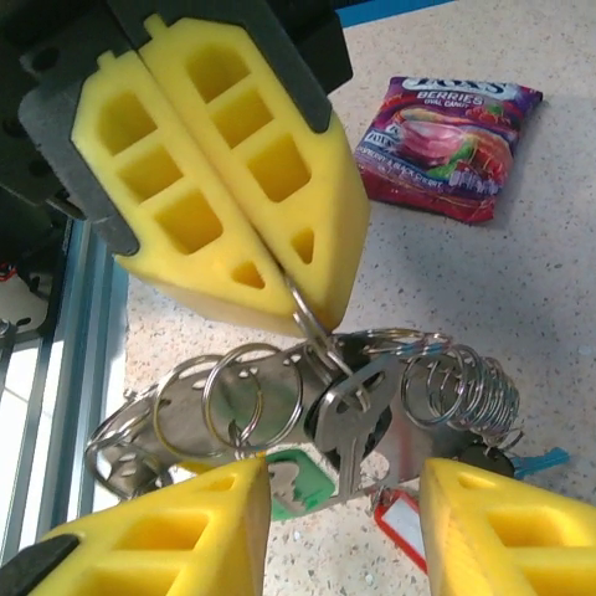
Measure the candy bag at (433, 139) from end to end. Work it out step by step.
Actual span ≈ 11.4 cm
Edges: (371, 124), (512, 158)
Span in the image = √((512 - 371)² + (158 - 124)²) = 145 px
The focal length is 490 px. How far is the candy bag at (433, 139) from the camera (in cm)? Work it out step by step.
Depth = focal length × actual span / span in the image = 490 × 11.4 / 145 = 38.5 cm
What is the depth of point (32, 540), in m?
0.263
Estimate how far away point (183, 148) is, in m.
0.092
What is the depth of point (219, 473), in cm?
8.3
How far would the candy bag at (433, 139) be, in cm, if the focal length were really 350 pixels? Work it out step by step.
Depth = focal length × actual span / span in the image = 350 × 11.4 / 145 = 27.5 cm
